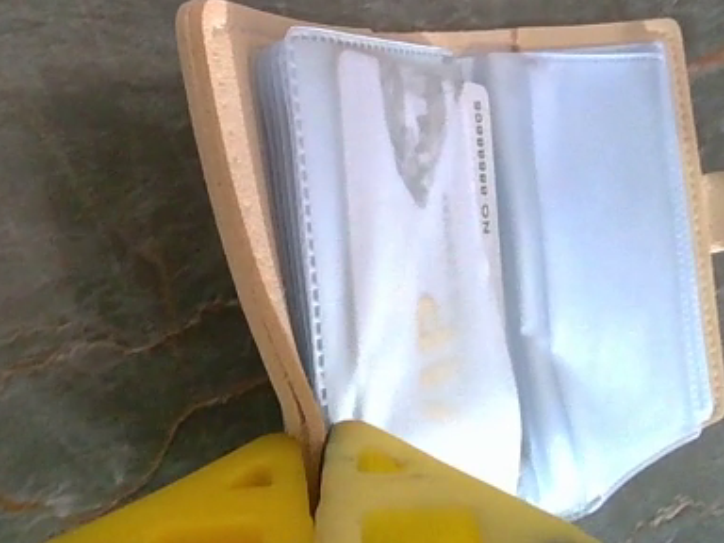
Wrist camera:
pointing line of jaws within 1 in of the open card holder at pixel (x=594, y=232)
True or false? false
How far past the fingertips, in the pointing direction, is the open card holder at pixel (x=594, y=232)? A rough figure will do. 8 cm
